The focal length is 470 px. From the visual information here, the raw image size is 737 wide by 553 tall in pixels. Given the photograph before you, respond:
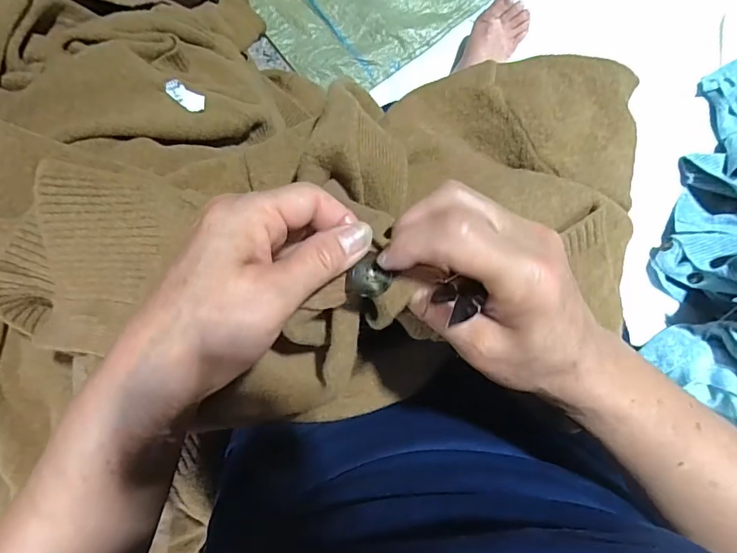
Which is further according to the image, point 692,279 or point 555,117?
point 692,279

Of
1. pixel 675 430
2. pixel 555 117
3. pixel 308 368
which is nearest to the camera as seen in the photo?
pixel 675 430

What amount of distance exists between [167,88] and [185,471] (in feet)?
1.204

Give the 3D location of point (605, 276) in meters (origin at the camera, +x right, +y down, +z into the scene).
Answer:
(0.177, 0.000, 0.355)

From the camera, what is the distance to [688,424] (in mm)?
251

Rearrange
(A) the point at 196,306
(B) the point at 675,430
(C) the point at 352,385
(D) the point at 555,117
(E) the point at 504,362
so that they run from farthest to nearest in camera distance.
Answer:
(D) the point at 555,117 → (C) the point at 352,385 → (B) the point at 675,430 → (E) the point at 504,362 → (A) the point at 196,306

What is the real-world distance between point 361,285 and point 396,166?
0.114 metres

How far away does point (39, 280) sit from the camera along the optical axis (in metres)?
0.317

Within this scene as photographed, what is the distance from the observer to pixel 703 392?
0.747 metres

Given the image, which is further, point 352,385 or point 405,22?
point 405,22

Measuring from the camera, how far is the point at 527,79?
1.263 feet

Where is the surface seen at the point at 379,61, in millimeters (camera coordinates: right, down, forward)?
(20, -383, 844)

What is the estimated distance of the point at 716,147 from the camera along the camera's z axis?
83.9 centimetres

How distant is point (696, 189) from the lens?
2.727 feet

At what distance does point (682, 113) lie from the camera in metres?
0.858

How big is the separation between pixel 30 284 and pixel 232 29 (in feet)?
1.639

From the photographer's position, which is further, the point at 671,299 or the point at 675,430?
the point at 671,299

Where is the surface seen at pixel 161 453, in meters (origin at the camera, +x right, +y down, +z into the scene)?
(-0.098, 0.084, 0.224)

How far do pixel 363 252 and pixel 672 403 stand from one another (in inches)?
7.18

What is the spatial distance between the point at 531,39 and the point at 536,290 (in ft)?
2.954

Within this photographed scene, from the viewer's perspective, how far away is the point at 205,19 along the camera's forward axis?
2.068 ft

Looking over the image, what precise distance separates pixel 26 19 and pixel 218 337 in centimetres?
41.3

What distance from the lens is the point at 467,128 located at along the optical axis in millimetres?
396
